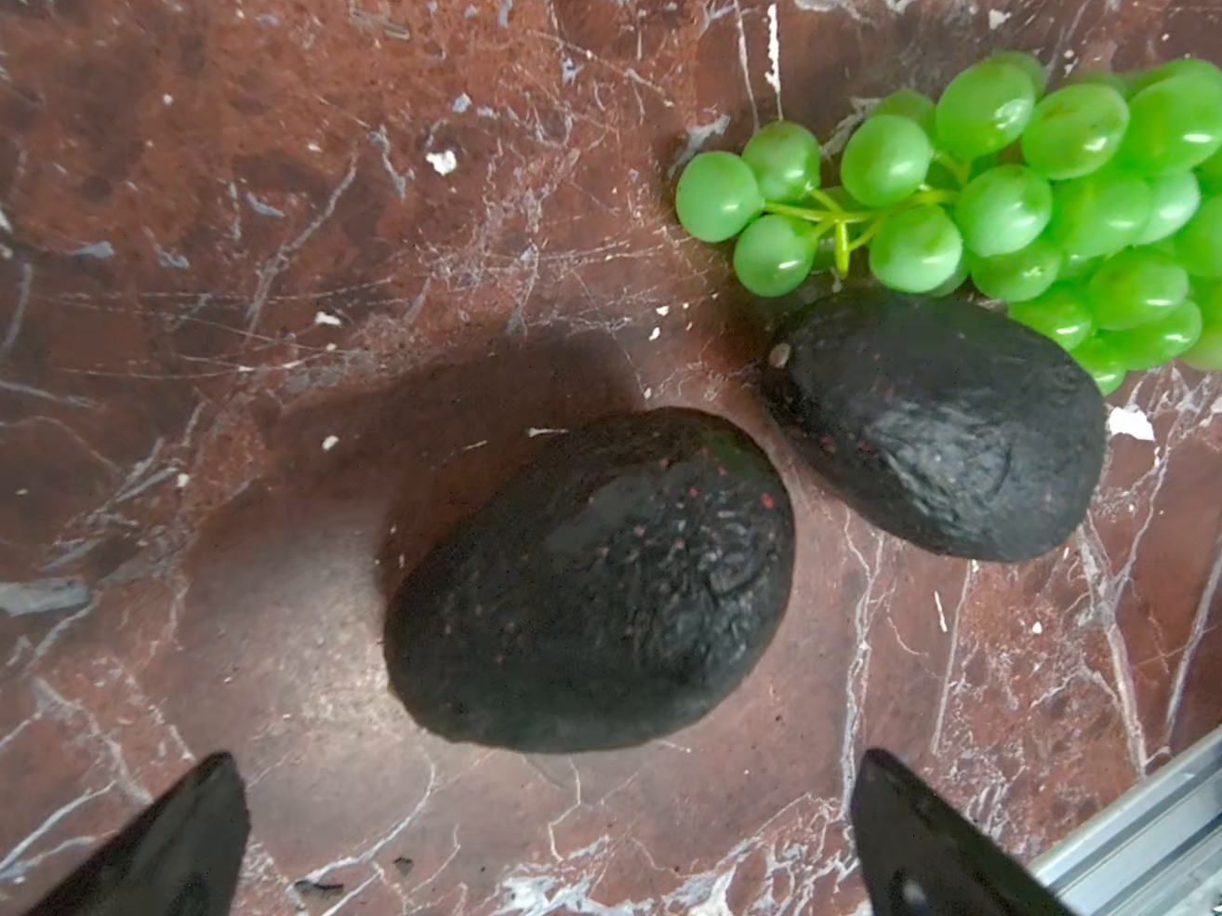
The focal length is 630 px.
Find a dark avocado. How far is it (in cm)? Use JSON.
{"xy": [591, 612], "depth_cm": 11.1}
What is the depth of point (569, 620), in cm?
11.1
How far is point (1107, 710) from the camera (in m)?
0.251
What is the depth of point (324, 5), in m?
0.130
